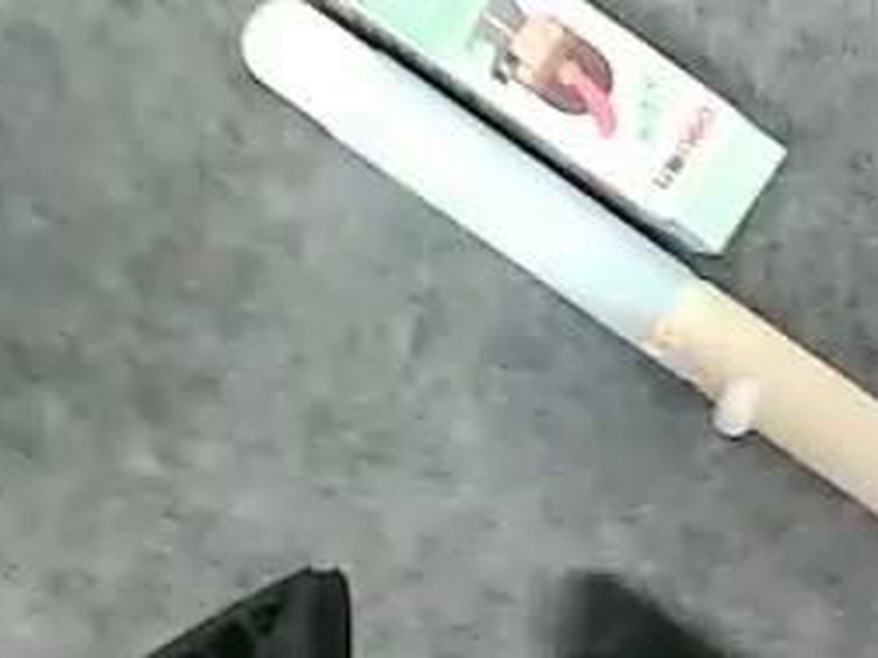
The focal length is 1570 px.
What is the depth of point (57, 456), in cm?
20.0
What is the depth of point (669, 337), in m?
0.204
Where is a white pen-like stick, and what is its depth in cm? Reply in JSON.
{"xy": [767, 383], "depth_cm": 20.3}
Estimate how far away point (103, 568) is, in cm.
20.1
